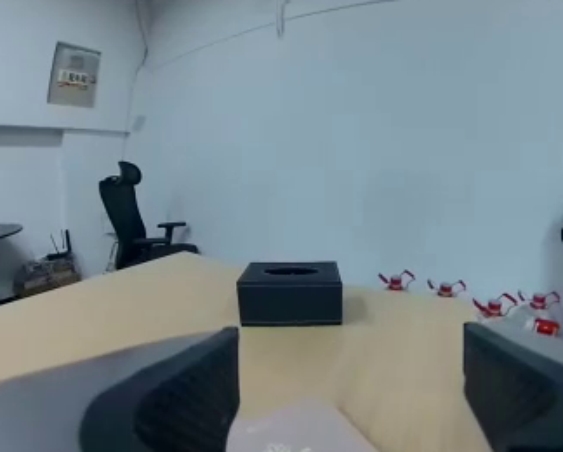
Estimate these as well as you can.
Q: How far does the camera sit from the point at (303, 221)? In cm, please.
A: 165.1 centimetres.
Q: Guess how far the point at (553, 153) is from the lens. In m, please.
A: 0.798 metres.
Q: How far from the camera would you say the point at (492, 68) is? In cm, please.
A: 88.6 centimetres.
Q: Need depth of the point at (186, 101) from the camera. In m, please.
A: 2.091 metres.
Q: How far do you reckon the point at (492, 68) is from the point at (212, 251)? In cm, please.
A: 226.1 centimetres.
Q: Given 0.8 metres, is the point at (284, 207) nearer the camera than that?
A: No.
